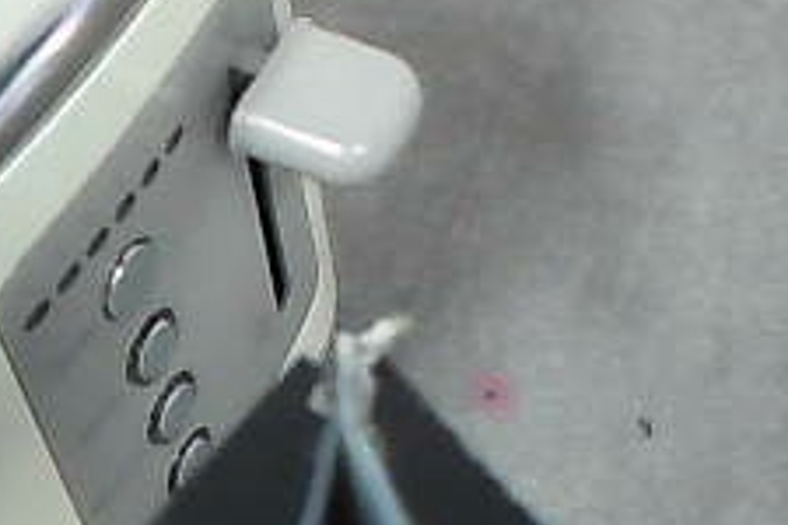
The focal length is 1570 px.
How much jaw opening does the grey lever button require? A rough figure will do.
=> 1in
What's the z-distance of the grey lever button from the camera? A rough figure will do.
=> 11in
